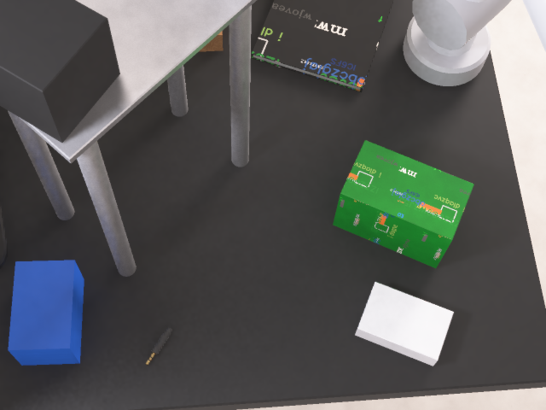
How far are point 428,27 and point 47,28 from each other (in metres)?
0.49

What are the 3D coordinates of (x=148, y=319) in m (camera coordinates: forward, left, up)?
(0.894, 0.127, -0.117)

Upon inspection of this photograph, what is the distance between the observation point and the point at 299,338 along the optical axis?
89.2 centimetres

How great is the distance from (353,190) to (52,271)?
0.31 meters

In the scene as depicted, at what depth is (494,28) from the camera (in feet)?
7.00

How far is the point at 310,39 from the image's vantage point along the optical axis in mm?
1031

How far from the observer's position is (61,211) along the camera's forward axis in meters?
0.92

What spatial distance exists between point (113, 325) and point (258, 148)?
252mm

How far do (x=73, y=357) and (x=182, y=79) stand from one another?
1.007 feet

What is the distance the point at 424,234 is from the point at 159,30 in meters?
0.34

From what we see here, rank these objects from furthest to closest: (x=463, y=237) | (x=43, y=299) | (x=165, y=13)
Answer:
(x=463, y=237) → (x=43, y=299) → (x=165, y=13)

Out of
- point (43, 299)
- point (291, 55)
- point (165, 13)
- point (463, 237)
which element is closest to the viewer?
point (165, 13)

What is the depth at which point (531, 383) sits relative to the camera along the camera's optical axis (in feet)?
2.91

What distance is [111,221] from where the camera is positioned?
784mm

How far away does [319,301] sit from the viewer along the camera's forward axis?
0.91 metres

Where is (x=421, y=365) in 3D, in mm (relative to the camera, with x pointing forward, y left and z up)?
(884, -149, -161)

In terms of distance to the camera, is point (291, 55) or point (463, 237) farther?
point (291, 55)

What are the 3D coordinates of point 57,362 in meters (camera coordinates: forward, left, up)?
(0.867, 0.213, -0.156)

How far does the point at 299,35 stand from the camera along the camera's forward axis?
40.66 inches

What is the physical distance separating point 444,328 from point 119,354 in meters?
0.33

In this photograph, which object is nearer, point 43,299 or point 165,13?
point 165,13

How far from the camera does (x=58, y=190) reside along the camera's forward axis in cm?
87.4
